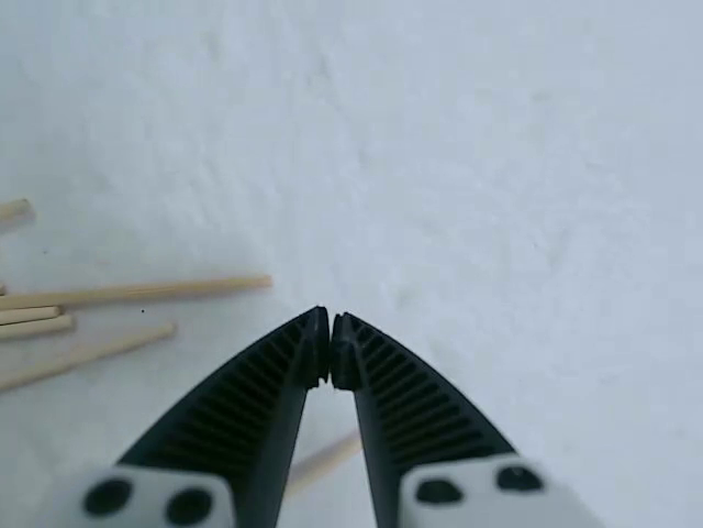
Of point (59, 315) and point (160, 437), the one nearer the lens is point (160, 437).
From the viewpoint of this photo, point (427, 296) is 0.19 metres away.
Between point (427, 296) and point (59, 315), the distance is 0.14 metres.
Relative to the camera, point (512, 300) sits at a depth of 0.19 metres.
The z-distance from the camera to point (369, 209) is 0.19 metres.
